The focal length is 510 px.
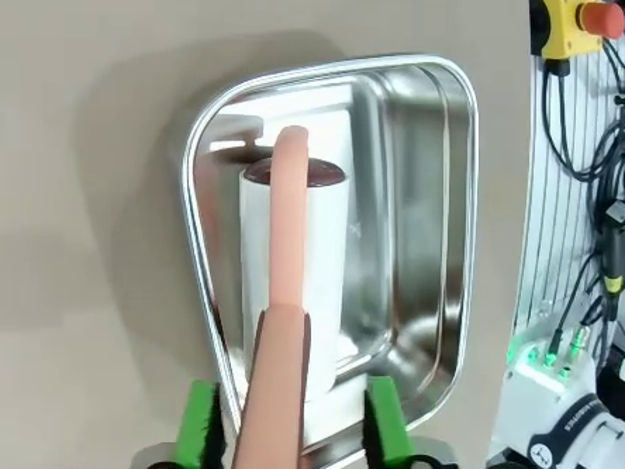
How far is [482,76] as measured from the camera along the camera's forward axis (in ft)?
0.906

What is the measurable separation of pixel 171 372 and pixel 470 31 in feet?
0.786

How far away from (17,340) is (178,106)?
11.9cm

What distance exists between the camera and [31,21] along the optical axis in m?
0.156

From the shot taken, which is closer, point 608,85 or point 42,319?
point 42,319

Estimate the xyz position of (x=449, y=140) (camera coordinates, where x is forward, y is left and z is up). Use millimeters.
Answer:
(216, -60, 41)

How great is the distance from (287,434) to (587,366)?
2.147ft

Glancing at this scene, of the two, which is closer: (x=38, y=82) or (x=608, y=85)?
(x=38, y=82)

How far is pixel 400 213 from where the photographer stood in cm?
25.8

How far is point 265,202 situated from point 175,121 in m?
0.059

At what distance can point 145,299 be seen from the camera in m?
0.215

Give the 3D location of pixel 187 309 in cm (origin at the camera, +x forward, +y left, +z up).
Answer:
(22.7, 5.7, -3.4)

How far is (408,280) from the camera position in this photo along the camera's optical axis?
0.270 metres

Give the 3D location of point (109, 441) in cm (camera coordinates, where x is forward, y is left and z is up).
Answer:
(22.6, 10.1, -10.2)

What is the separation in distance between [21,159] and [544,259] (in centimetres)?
61.9

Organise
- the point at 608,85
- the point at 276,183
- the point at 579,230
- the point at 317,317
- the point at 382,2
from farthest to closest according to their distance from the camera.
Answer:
the point at 579,230, the point at 608,85, the point at 382,2, the point at 317,317, the point at 276,183

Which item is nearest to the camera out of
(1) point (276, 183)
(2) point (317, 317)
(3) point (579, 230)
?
(1) point (276, 183)

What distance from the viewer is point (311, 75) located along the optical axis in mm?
159

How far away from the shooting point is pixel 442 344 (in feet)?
0.850

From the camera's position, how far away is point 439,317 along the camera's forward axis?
0.257 meters

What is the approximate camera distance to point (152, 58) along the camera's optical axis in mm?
185

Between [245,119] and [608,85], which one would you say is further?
[608,85]

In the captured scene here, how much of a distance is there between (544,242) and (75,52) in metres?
0.594
